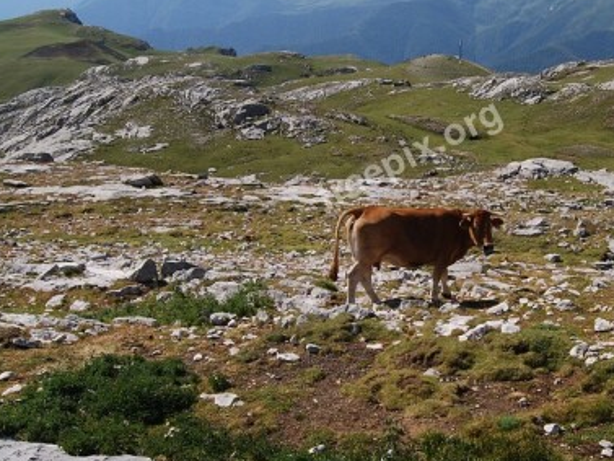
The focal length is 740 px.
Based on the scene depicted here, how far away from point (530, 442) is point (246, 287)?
11.8 metres

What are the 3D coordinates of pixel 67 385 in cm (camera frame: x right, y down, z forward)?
(-464, 306, 1597)

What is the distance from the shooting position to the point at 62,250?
3008 cm

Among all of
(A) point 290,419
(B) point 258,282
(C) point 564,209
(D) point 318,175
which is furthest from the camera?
(D) point 318,175

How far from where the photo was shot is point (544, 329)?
15.9 m

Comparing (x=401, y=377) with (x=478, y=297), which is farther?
(x=478, y=297)

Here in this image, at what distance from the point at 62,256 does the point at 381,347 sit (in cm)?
1568

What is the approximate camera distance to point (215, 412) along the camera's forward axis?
1489 centimetres

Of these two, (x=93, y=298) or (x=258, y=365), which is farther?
(x=93, y=298)

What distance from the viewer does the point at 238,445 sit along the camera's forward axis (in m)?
13.2

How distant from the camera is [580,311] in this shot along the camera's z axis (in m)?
17.5

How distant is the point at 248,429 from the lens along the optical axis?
14104mm

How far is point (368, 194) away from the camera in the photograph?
42355 mm

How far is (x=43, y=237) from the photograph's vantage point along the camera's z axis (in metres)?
33.5

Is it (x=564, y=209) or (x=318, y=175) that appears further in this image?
(x=318, y=175)

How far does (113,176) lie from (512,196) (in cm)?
2552

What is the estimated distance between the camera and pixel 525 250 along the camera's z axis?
82.0 ft

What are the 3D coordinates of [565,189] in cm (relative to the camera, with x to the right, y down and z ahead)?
(1521, -237, 4150)

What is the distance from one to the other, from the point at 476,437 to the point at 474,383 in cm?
226

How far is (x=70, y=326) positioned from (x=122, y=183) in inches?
1018

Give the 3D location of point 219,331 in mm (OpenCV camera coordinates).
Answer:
(-2079, 2491, 19105)

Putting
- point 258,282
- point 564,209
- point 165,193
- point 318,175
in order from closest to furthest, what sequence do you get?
point 258,282 < point 564,209 < point 165,193 < point 318,175

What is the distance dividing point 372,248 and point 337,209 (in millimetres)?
17729
